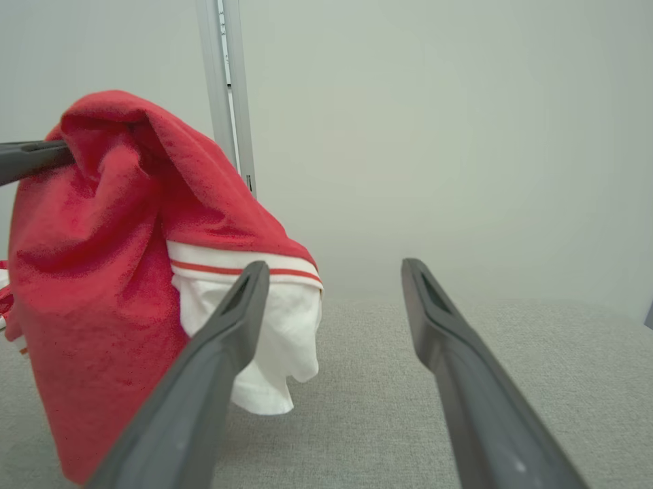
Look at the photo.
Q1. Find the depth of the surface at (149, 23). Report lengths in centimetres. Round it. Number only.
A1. 63

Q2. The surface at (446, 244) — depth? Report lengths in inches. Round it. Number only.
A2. 29

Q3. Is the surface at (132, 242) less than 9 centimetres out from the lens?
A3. no

